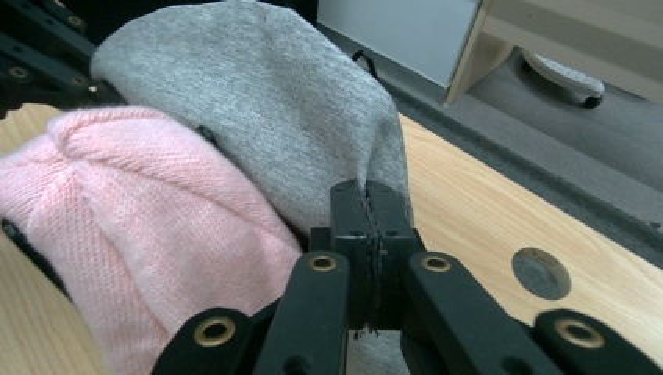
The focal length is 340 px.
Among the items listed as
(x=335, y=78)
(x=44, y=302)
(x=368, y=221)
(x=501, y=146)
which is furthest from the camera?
(x=501, y=146)

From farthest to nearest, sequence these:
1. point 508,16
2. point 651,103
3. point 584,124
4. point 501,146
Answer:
point 651,103
point 584,124
point 501,146
point 508,16

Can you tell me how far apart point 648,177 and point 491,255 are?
136.4cm

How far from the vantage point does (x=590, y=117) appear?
1.431 meters

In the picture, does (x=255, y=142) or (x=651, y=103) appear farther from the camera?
(x=651, y=103)

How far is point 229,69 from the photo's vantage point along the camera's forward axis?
5.32 inches

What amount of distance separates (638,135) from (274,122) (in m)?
1.798

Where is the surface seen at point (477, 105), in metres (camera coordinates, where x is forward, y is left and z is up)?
(1.447, -0.627, 0.349)

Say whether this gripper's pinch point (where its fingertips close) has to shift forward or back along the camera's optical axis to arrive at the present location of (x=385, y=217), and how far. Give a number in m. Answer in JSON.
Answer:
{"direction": "back", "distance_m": 0.025}

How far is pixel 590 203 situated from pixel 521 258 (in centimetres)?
107.7

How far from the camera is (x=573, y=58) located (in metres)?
1.059

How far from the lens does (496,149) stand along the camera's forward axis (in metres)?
1.280

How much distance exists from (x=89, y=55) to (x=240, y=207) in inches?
5.30

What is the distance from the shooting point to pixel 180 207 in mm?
106

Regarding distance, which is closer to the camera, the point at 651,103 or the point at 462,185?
the point at 462,185

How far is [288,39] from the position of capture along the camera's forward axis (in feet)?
0.401

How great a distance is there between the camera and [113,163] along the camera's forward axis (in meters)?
0.096

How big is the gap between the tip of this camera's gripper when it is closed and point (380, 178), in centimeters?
2.0

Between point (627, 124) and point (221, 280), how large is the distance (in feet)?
6.098

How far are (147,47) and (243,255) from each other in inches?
4.05

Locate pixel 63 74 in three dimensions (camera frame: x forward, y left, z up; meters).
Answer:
(0.161, 0.128, 0.054)

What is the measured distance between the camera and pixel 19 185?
0.306 ft

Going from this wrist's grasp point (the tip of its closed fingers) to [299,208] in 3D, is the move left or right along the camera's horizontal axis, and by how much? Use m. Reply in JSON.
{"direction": "left", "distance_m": 0.020}

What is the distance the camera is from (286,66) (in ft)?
0.405

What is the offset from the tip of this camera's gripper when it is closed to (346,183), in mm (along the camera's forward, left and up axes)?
(1, 4, 8)

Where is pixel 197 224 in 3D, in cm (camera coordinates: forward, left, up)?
(10.8, 4.3, -1.2)

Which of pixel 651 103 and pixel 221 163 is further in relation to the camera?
pixel 651 103
